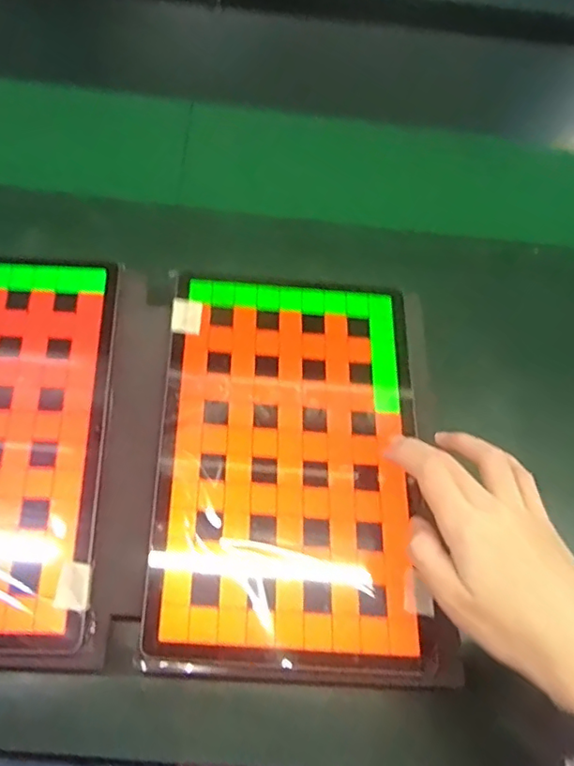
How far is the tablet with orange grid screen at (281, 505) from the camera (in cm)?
36.4
